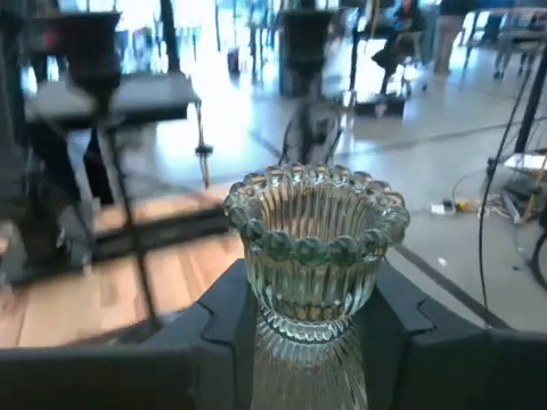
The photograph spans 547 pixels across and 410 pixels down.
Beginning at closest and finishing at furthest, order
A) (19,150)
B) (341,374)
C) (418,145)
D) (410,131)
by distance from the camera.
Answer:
(341,374)
(19,150)
(418,145)
(410,131)

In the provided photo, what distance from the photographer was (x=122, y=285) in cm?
51.0

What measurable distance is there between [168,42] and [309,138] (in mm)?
1521

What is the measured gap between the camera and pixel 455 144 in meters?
3.336

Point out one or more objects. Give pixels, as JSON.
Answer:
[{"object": "clear greenish ribbed glass holder", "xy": [317, 244]}]

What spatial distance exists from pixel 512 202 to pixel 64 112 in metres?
2.449

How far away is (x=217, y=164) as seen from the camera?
9.728ft

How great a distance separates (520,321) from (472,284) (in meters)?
0.255

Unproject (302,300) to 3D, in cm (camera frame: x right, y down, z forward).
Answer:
(0.6, 2.0, 8.0)

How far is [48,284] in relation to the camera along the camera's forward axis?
0.513 meters

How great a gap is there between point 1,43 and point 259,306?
52.8 cm

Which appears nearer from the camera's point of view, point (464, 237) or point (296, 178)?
point (296, 178)

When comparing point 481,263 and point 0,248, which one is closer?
point 0,248

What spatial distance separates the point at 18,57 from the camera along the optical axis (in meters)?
0.473

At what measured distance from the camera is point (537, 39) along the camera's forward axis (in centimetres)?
228.3

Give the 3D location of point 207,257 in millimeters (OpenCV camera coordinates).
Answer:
(-101, 81, 564)

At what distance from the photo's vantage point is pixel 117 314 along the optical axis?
1.512ft

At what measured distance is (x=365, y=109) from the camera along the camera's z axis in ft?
13.692
